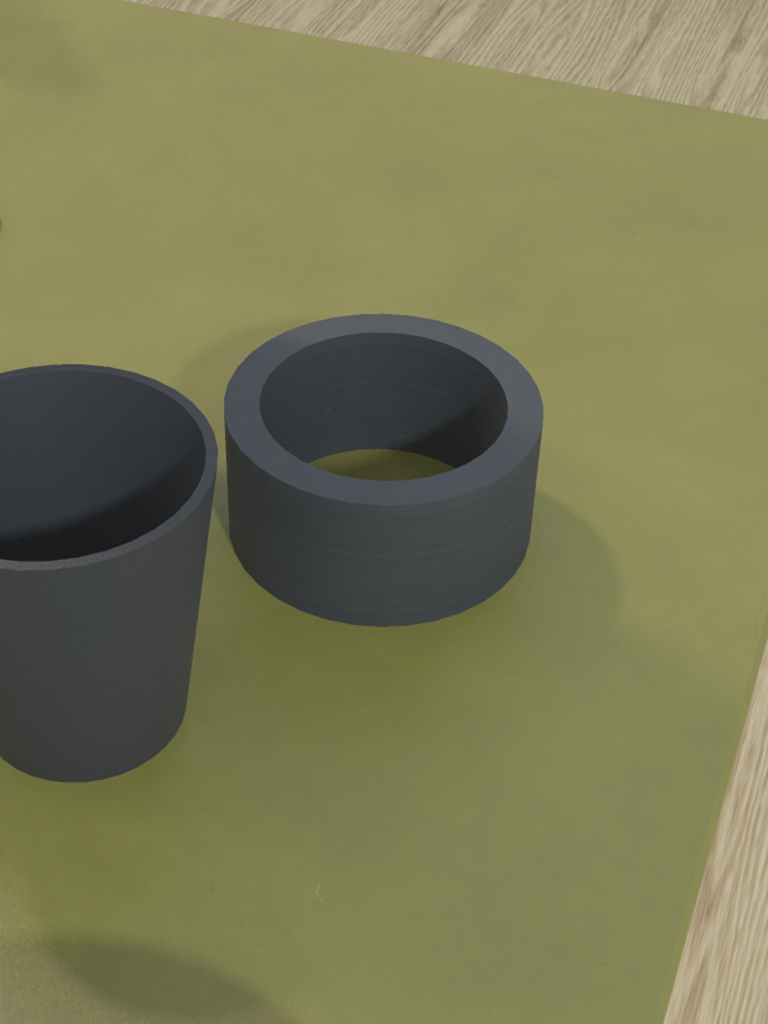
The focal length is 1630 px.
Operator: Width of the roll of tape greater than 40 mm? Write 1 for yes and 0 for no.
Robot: 1
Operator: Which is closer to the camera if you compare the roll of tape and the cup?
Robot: The cup is closer.
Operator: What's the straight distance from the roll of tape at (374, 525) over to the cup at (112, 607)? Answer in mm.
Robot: It's about 98 mm.
